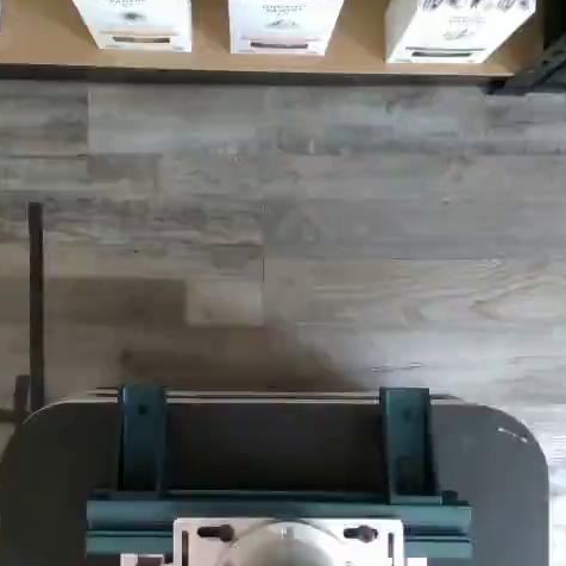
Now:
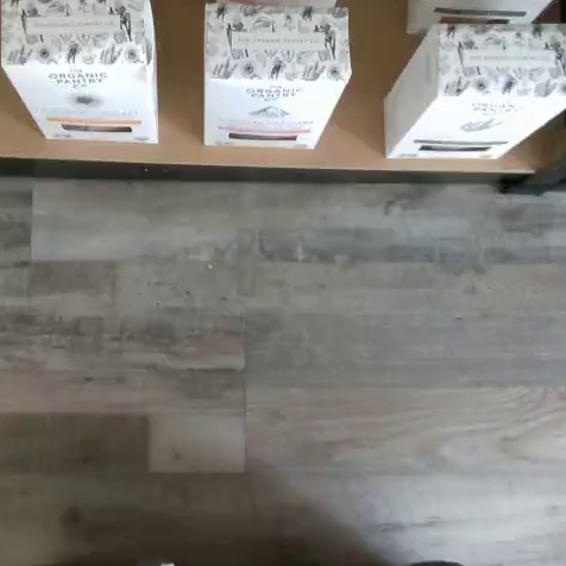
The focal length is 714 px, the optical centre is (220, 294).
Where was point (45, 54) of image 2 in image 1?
out of view
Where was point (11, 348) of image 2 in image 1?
[74, 226]
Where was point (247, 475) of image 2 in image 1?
[265, 328]
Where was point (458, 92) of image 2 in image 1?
[434, 7]
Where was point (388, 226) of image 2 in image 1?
[388, 123]
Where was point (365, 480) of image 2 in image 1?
[360, 334]
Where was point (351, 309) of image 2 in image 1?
[354, 195]
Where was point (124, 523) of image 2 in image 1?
[166, 364]
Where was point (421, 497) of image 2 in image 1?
[406, 348]
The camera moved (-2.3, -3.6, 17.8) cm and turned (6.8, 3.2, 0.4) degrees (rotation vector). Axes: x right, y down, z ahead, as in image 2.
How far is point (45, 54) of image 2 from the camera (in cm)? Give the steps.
In image 1: out of view, so can't triangulate
Depth by eye ≈ 59.1 cm
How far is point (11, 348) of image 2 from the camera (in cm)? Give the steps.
In image 1: (74, 226)
Lens distortion: small
Corrected for the turn = (74, 226) rotated by (-6.8, -3.2, -0.4) degrees = (32, 312)
Shift in y = 312 - 348 = -36 px
Pixels from centre = 312 - 294 = 18 px
Depth = (focal length * move down - pixels from centre * move ahead) / shift = (714 * (-3.6) - 18 * 17.8) / (-36) = (-2570.4 - 320.4) / (-36) = -2890.8 / (-36) = 80.3 cm
